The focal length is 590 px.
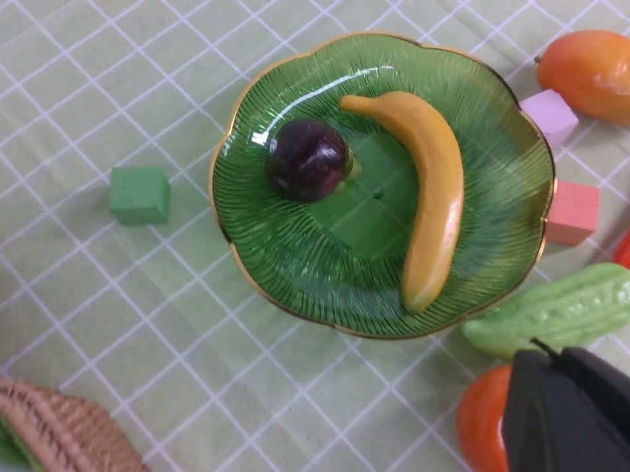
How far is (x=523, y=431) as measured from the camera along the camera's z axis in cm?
10.3

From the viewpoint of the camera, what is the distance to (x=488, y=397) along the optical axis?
14.37 inches

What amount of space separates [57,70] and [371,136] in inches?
11.16

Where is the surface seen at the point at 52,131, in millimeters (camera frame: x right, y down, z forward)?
(-220, -88, 504)

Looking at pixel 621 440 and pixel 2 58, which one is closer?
pixel 621 440

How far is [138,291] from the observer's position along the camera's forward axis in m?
0.45

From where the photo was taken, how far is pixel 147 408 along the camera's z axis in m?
0.41

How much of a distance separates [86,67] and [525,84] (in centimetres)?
38.9

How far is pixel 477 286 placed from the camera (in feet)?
1.40

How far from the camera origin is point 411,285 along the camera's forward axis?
0.41m

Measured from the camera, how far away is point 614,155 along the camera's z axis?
487 mm

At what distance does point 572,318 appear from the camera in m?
0.39

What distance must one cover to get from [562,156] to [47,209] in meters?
0.41

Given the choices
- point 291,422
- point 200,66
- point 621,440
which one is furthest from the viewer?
point 200,66

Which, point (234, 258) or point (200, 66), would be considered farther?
point (200, 66)

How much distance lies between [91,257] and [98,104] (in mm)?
143

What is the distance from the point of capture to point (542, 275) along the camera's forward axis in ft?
1.47

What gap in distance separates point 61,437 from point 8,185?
0.26 meters

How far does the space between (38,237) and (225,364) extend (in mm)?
180

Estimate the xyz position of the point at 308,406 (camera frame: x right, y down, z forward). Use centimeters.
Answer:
(-0.4, 12.0, 41.6)

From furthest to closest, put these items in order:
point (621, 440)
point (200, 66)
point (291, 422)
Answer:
point (200, 66), point (291, 422), point (621, 440)

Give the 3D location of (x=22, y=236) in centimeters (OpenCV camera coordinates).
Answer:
(-22.6, 0.1, 46.4)
